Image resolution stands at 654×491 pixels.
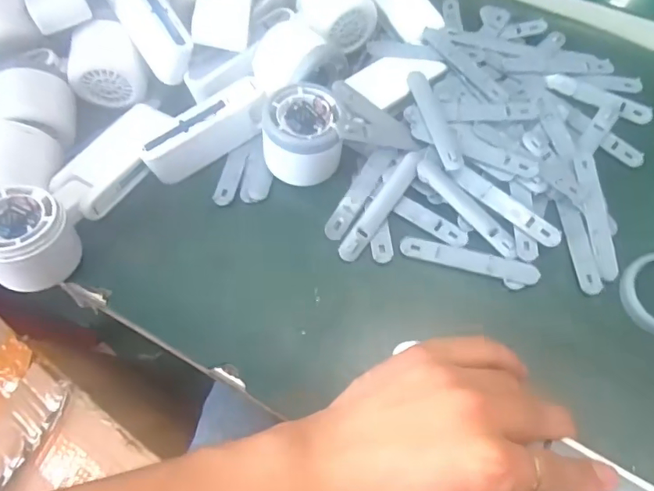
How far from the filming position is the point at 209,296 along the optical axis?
374 mm

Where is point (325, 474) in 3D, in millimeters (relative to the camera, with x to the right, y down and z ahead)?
(-1, 105, 240)

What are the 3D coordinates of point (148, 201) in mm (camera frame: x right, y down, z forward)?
(-135, -34, 407)

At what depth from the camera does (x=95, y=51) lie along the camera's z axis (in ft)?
1.368

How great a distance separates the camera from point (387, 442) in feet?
0.772

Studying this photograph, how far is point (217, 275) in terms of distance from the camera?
0.379 m

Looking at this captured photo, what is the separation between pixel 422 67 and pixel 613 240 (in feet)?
0.639

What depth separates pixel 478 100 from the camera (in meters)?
0.399

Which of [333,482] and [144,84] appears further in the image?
[144,84]

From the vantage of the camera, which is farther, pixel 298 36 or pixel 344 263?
pixel 298 36

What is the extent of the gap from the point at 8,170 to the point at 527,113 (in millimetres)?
373

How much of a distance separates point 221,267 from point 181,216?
0.169 feet

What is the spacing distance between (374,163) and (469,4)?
196 millimetres

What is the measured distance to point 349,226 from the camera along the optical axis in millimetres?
378

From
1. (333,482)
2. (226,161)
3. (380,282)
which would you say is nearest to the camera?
(333,482)

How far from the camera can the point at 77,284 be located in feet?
1.261

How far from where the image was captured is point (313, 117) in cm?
37.4

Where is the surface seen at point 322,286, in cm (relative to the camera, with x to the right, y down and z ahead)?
(-0.3, 2.9, 36.7)

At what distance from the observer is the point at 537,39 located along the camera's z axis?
43.6cm

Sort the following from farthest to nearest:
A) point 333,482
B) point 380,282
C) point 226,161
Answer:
point 226,161, point 380,282, point 333,482

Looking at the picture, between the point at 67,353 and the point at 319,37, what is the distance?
17.69 inches

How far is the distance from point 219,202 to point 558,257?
248 mm
